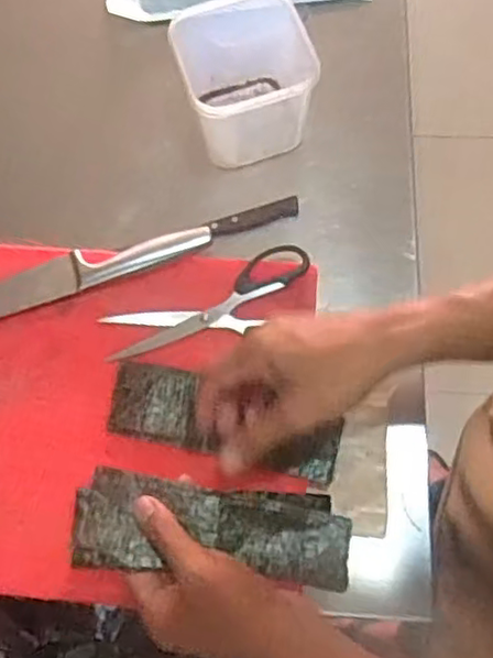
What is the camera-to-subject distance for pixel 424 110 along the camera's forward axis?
1582 millimetres

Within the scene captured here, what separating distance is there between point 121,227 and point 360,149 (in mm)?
252

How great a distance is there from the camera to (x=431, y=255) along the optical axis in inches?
68.94

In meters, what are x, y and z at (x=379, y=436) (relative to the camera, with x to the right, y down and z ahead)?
(0.110, 0.087, 0.610)

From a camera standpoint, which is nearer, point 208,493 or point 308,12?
point 208,493

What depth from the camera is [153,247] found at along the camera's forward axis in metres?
0.64

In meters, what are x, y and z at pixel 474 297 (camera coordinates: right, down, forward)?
(0.144, -0.021, 0.456)

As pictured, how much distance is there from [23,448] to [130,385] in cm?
10.1

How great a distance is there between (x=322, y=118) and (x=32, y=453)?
1.370ft

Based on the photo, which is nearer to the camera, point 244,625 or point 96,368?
point 244,625

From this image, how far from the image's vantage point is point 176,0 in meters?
0.74

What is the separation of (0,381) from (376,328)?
0.34 metres

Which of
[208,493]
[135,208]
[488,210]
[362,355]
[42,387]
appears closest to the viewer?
[362,355]

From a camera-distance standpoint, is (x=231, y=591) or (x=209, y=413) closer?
(x=231, y=591)

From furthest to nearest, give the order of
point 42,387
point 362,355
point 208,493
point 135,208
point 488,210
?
point 488,210 > point 135,208 > point 42,387 > point 208,493 > point 362,355

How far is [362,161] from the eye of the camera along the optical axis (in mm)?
705

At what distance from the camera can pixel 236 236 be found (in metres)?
0.66

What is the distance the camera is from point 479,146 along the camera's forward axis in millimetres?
1613

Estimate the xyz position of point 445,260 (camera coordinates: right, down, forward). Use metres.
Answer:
(0.488, -0.171, 1.762)

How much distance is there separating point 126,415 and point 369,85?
41.3 cm

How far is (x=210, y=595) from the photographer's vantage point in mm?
471

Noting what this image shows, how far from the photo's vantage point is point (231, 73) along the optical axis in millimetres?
706

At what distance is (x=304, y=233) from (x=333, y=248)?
3.1cm
